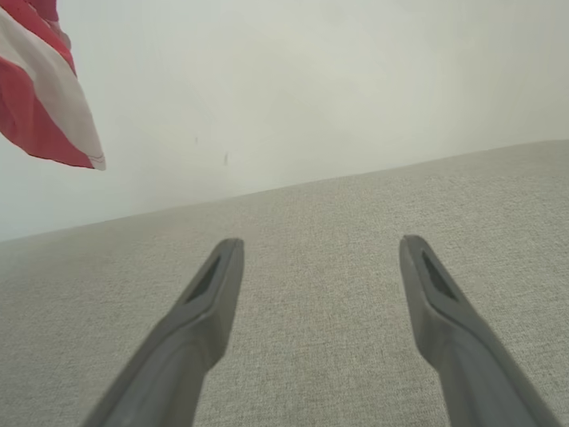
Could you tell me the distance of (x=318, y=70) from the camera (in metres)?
0.540

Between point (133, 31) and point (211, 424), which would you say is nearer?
point (211, 424)

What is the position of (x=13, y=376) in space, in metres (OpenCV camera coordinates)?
(-0.171, 0.103, 0.258)

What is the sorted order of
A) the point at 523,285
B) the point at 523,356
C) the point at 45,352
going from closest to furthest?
the point at 523,356, the point at 523,285, the point at 45,352

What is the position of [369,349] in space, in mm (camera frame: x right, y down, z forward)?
(47, 75, 208)

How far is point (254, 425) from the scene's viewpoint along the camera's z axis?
187 millimetres

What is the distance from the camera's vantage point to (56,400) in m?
0.232

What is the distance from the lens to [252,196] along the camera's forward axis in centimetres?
44.1

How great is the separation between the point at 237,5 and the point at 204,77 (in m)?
0.101

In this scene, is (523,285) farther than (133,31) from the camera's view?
No

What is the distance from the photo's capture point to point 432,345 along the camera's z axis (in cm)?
8.0

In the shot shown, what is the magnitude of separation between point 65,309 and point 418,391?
0.866 feet

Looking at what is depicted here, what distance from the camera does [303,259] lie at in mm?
295

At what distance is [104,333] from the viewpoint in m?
0.273

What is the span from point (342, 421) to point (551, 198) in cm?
25.4

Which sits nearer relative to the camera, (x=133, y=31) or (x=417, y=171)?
(x=417, y=171)

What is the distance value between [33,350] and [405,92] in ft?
1.652

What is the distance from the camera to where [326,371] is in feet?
0.665

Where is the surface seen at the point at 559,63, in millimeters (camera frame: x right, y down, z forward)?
(382, -210, 502)

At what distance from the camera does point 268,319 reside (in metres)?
0.246

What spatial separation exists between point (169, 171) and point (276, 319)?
430 millimetres

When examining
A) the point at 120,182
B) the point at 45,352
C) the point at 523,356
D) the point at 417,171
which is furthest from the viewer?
the point at 120,182

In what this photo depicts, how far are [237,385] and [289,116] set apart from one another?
16.90 inches
